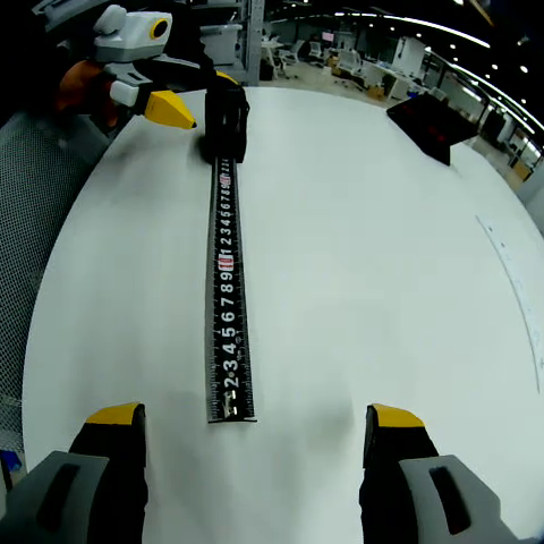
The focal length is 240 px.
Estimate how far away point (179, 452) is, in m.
0.12
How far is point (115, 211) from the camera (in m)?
0.19
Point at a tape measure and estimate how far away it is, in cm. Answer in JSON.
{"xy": [228, 346], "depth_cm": 14.0}
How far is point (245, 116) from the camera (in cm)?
22.0
